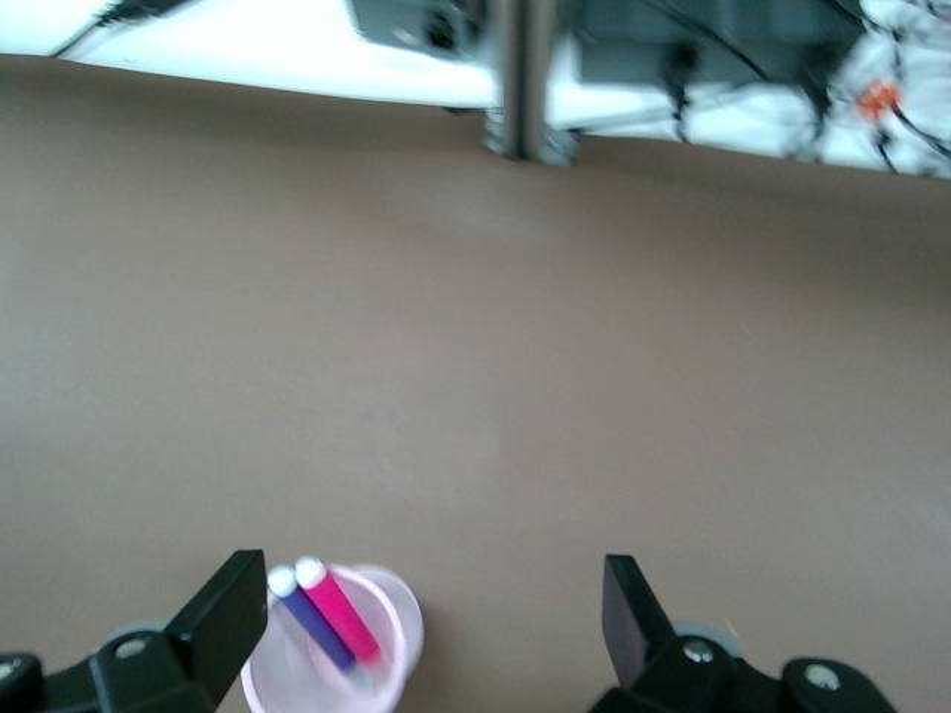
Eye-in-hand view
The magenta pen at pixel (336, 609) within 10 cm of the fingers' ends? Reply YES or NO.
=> NO
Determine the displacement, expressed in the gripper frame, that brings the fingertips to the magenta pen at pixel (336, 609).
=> 6.4 cm to the left; 9.1 cm down; 13.4 cm forward
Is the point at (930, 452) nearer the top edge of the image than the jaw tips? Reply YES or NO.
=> YES
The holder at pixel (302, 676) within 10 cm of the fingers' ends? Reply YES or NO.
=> NO
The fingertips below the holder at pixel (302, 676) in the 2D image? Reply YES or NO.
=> NO
